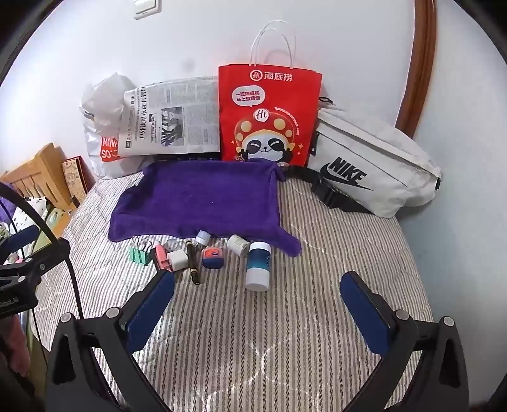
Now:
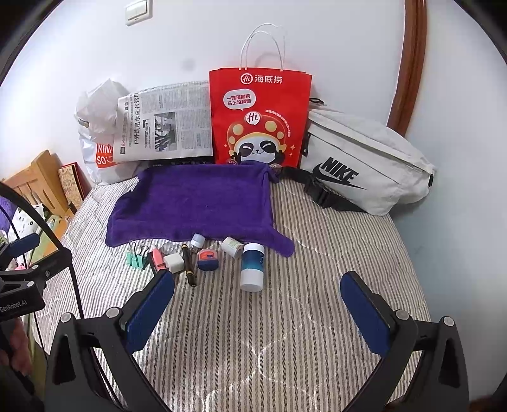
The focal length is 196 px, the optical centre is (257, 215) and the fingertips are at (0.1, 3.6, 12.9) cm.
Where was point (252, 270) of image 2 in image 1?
[258, 269]
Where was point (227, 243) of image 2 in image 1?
[233, 241]
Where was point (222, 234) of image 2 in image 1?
[227, 232]
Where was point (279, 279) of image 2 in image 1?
[285, 278]
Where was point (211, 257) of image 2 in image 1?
[216, 255]
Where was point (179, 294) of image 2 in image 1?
[182, 292]
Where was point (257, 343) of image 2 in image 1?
[261, 344]
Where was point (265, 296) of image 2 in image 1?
[271, 296]
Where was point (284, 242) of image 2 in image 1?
[290, 241]
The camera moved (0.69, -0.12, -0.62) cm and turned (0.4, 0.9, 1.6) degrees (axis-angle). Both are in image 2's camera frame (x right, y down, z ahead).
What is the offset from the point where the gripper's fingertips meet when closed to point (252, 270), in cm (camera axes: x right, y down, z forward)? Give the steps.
Same point in image 1: (258, 269)
Lens distortion: small
Corrected for the turn = (258, 269) rotated by (-0.4, -0.9, -1.6) degrees = (256, 270)
Parallax in x = 256 − 252 = 4 px, too small to triangulate
Depth by eye ≈ 29.0 cm
Right of the camera ≈ -0.7 cm
Down from the camera ≈ 8.4 cm
From the fingertips = (right, down, depth) − fingertips = (-0.7, 8.4, 29.0) − (0.1, 3.6, 12.9) = (-0.8, 4.8, 16.1) cm
If I closed now, would that point be between the fingertips? no
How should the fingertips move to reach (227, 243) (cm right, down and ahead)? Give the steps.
Same point in image 1: (233, 241)
Lens distortion: small
Corrected for the turn = (233, 241) rotated by (-0.4, -0.9, -1.6) degrees = (231, 243)
Parallax in x = 231 − 227 = 4 px, too small to triangulate
Depth by eye ≈ 33.0 cm
Right of the camera = (x − centre x) × depth ÷ focal length = (227 − 257) × 33.0 ÷ 196 = -5.1 cm
Down from the camera = (y − centre y) × depth ÷ focal length = (243 − 215) × 33.0 ÷ 196 = 4.7 cm
From the fingertips = (right, down, depth) − fingertips = (-5.1, 4.7, 33.0) − (0.1, 3.6, 12.9) = (-5.2, 1.1, 20.1) cm
If I closed now, would that point be between the fingertips? no
